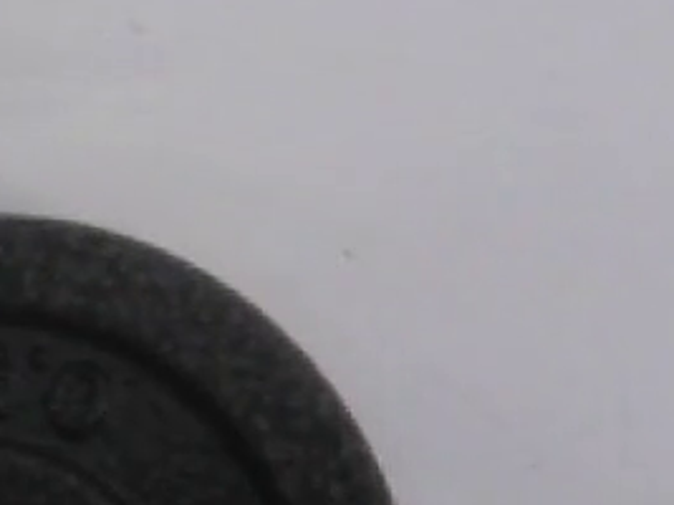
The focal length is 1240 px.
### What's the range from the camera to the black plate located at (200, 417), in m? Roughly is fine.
Depth: 0.12 meters.

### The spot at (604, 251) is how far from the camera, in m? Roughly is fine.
I'd say 0.16 meters.

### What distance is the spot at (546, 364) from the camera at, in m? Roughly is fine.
About 0.15 meters.

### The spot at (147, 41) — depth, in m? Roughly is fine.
The depth is 0.15 meters.

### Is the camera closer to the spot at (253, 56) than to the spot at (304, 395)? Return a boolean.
false

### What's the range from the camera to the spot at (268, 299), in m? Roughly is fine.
Depth: 0.15 meters.

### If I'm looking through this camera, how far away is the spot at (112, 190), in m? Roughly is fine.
0.15 meters from the camera.

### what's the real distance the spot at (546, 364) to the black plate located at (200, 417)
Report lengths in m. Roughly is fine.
Around 0.05 meters.

